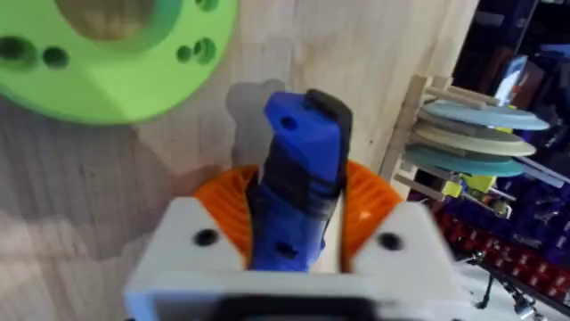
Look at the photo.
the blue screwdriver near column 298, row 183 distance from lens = 0.18 metres
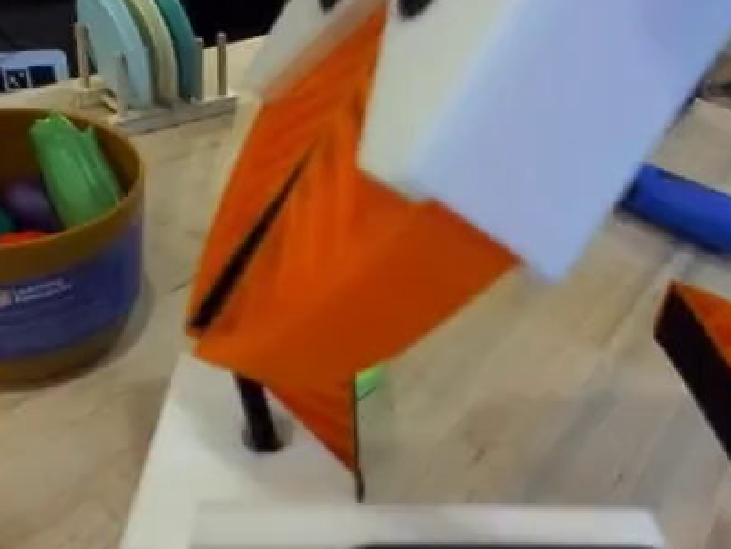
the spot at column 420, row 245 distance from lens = 0.10 metres
